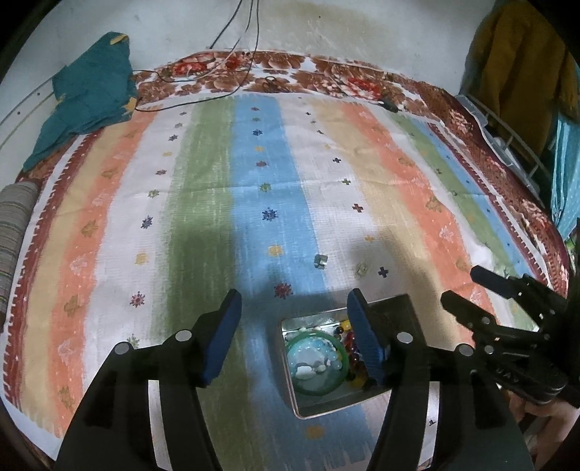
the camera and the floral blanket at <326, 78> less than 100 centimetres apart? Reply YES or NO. YES
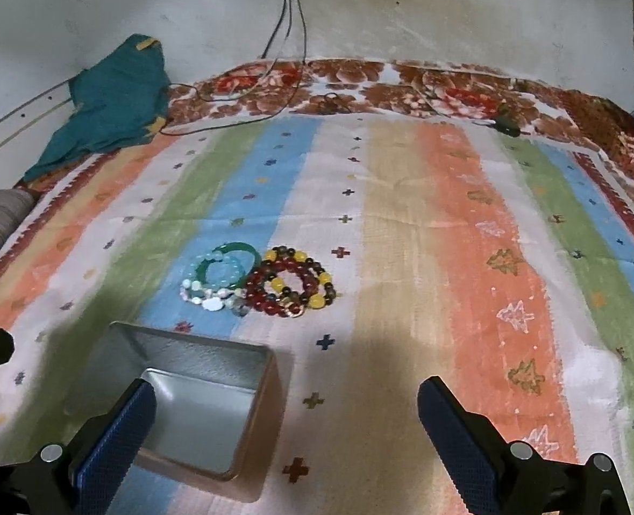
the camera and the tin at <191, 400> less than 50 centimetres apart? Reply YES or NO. YES
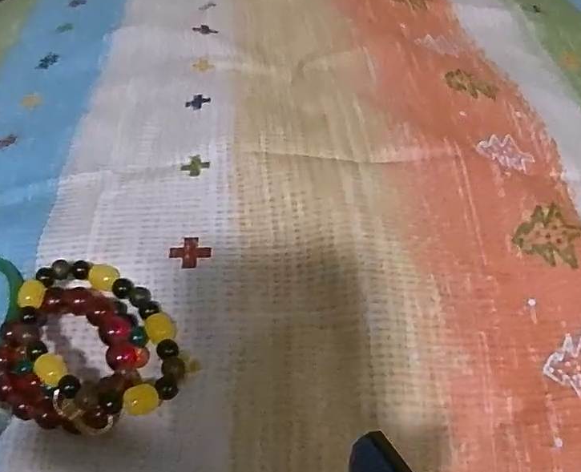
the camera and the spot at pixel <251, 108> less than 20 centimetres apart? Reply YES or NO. NO
